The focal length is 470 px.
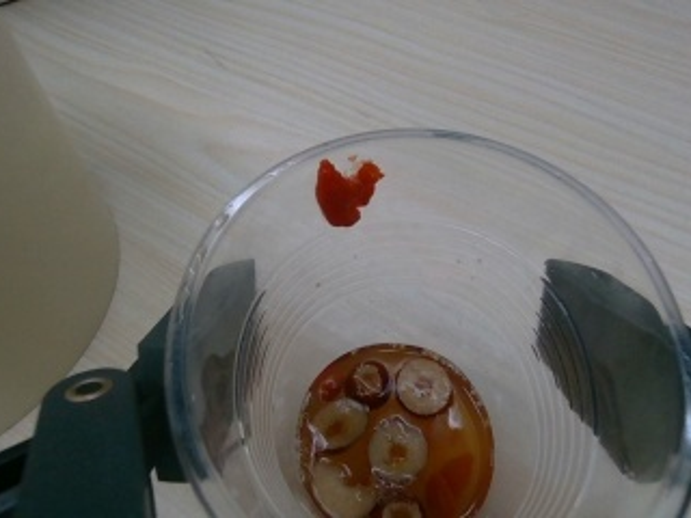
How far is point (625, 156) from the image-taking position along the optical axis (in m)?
0.215

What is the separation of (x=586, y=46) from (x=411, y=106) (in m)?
0.119

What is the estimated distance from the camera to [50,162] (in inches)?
5.61

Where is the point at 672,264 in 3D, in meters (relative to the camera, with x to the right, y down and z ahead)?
(0.131, 0.002, 0.183)

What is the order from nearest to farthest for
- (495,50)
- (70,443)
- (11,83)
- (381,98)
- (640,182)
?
(70,443) < (11,83) < (640,182) < (381,98) < (495,50)

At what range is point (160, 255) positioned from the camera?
0.600 ft

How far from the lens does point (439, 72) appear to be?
24.7cm

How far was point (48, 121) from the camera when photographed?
145 millimetres

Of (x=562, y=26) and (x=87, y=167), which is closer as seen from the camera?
(x=87, y=167)

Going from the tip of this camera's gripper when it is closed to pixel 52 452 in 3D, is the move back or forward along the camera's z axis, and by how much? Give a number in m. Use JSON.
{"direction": "back", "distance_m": 0.057}

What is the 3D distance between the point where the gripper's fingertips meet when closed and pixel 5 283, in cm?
10.6

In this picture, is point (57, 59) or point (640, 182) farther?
point (57, 59)

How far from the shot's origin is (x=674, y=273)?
0.181 m

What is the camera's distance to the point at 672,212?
0.197 metres

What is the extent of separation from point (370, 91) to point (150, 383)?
200 millimetres

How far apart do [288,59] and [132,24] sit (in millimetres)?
94

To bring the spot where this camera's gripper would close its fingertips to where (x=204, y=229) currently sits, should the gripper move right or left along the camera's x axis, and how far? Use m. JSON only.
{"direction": "left", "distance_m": 0.068}

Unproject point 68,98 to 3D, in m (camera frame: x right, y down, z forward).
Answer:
(-0.136, -0.079, 0.232)

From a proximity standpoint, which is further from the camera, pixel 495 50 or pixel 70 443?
pixel 495 50

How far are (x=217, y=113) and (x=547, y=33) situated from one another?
0.636 feet

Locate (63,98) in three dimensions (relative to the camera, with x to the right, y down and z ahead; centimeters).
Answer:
(-13.8, -7.9, 23.2)

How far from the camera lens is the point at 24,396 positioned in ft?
0.488

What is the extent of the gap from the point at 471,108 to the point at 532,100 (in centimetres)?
3.3

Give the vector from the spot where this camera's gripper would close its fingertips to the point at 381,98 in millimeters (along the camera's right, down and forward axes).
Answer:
(6, -87, 123)

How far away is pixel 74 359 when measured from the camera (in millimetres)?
159

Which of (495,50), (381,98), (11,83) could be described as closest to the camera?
(11,83)
